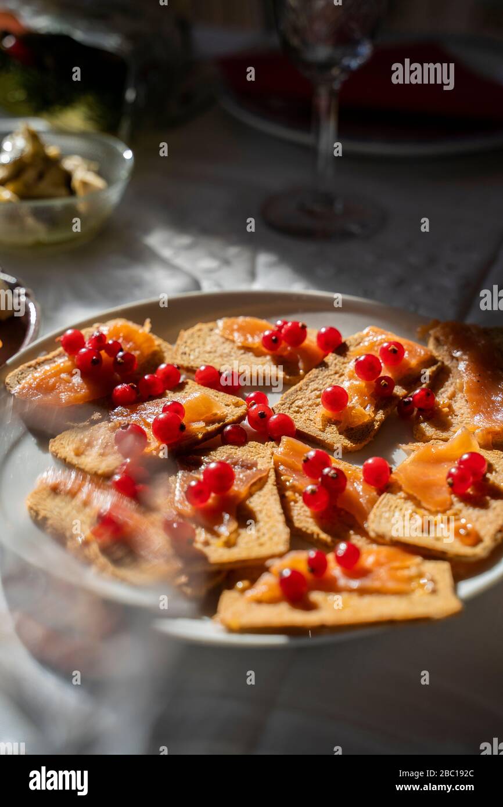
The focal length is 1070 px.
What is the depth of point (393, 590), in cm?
36.7
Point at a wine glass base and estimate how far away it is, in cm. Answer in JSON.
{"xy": [321, 214], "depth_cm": 63.4}
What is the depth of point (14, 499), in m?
0.402
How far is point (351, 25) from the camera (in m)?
0.555
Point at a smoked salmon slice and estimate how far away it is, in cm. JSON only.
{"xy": [354, 579], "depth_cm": 37.1}
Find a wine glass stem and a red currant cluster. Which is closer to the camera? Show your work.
Wine glass stem: at (324, 134), depth ≈ 61.5 cm
Red currant cluster: at (119, 366), depth ≈ 45.3 cm
Compare the depths: 45.3 < 61.5
Answer: red currant cluster
